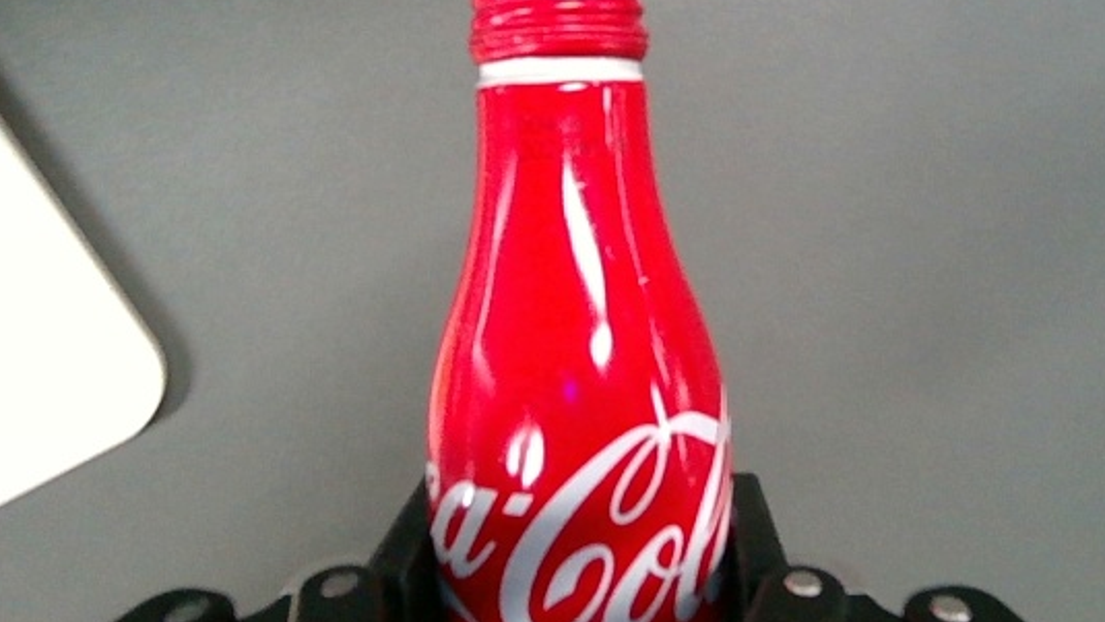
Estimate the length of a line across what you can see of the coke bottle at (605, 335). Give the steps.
Real size ≈ 4.0 cm
Edges: (445, 335), (707, 335)
Size in the image = 707 − 445 = 262 px
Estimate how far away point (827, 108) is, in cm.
38.7
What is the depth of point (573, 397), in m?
0.108
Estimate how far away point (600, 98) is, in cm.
11.5
